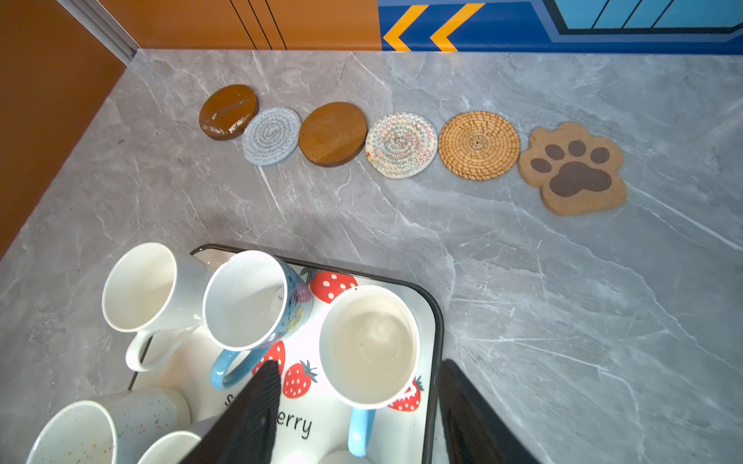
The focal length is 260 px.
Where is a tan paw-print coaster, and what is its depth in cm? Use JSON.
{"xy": [571, 163], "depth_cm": 32.9}
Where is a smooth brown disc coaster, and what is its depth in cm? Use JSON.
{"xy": [334, 128], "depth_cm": 40.7}
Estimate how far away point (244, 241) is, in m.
0.378
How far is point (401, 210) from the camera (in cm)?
35.3
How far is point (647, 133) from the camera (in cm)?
33.3
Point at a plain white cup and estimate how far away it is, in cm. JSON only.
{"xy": [360, 371], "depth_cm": 22.8}
